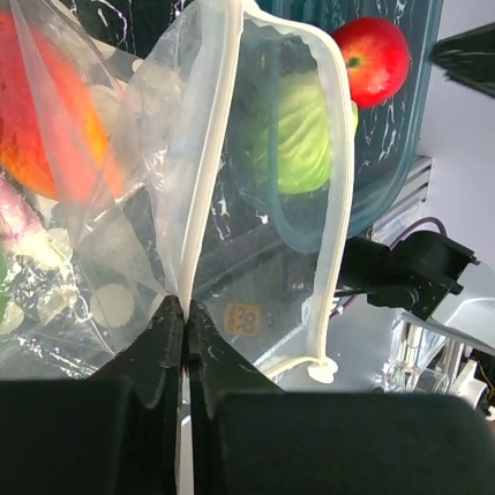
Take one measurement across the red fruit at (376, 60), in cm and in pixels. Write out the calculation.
True span ≈ 7.6 cm
Edges: (362, 17), (388, 97)
Span in the image = sqrt((388 - 362)^2 + (97 - 17)^2) = 84 px
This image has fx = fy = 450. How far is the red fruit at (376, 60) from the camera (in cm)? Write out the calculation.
Depth = focal length * true span / span in the image = 450 * 7.6 / 84 = 40.7 cm
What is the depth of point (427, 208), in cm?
78.7
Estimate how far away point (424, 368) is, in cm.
106.5
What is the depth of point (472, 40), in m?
0.271
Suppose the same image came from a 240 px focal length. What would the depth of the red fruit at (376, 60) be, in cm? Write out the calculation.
Depth = focal length * true span / span in the image = 240 * 7.6 / 84 = 21.7 cm
